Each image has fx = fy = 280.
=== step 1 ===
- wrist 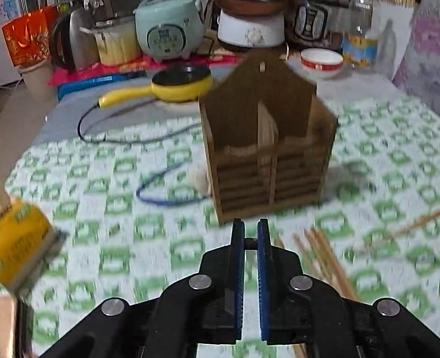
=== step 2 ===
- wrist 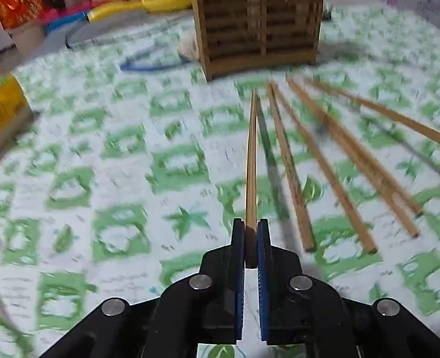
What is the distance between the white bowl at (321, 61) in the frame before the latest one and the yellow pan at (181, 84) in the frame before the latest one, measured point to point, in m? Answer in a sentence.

A straight line from the white bowl at (321, 61) in the frame before the latest one to the yellow pan at (181, 84) in the frame before the latest one would be 0.373m long.

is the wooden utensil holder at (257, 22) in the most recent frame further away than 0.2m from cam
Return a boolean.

true

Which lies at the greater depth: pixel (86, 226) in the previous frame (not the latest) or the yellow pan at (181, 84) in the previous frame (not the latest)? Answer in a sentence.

As for pixel (86, 226) in the previous frame (not the latest) and the yellow pan at (181, 84) in the previous frame (not the latest), the farther away is the yellow pan at (181, 84) in the previous frame (not the latest).

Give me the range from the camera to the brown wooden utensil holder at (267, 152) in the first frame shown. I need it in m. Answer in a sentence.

The brown wooden utensil holder at (267, 152) in the first frame shown lies at roughly 0.294m from the camera.

